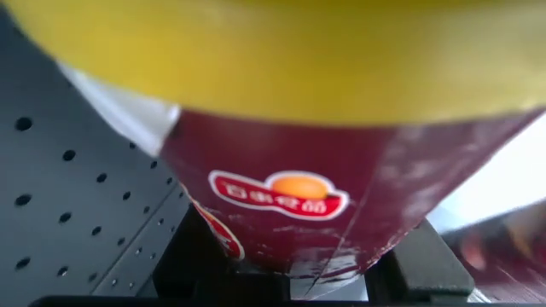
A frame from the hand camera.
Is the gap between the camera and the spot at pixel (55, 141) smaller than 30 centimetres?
Yes
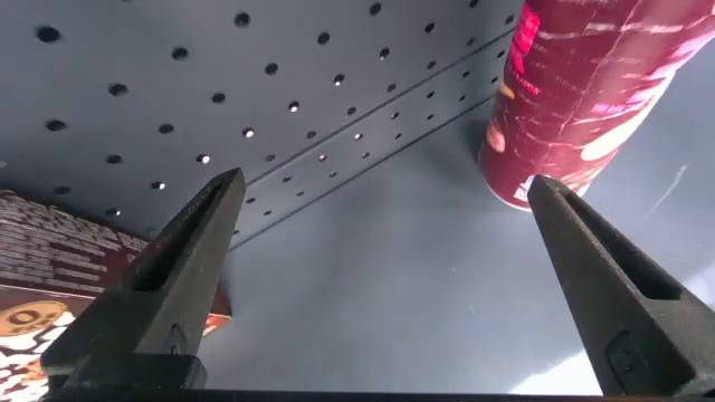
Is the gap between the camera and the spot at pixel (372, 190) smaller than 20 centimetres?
No
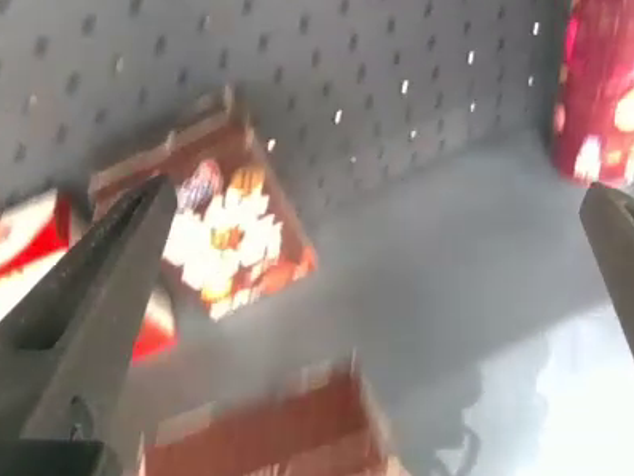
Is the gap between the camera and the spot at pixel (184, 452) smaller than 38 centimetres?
Yes
